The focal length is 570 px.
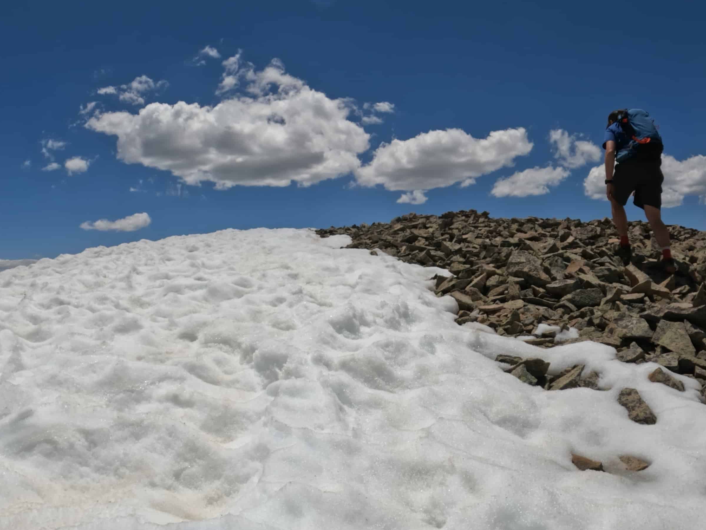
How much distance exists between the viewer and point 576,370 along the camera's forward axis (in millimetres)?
4451

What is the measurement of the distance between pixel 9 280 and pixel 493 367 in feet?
23.1

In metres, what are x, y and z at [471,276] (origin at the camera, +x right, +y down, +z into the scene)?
(1.47, 0.15, 7.05)

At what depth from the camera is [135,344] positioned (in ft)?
16.1

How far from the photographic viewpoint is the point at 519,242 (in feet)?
27.0

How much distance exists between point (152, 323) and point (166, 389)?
158 cm

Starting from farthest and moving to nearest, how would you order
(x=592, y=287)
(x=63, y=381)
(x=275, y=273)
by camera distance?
(x=275, y=273), (x=592, y=287), (x=63, y=381)

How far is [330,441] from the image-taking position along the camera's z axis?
3.34 meters

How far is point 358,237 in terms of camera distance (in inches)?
437

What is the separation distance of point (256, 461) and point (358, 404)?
911 millimetres

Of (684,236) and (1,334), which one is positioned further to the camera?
(684,236)

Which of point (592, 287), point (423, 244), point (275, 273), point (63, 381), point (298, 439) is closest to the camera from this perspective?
point (298, 439)

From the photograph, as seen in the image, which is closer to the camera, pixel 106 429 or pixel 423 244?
pixel 106 429

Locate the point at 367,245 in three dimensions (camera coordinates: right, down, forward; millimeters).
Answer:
(263, -343, 9859)

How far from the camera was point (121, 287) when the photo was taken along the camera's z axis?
6.80 meters

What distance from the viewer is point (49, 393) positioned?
380 centimetres

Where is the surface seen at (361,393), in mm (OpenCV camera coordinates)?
(63, 905, 4044)

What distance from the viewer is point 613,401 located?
4064 mm

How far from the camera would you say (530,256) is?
7053 millimetres

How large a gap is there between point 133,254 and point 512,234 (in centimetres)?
648

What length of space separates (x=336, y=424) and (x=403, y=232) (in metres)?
7.21

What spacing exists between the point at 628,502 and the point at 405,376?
181 cm

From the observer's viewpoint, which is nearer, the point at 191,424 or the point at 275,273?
the point at 191,424
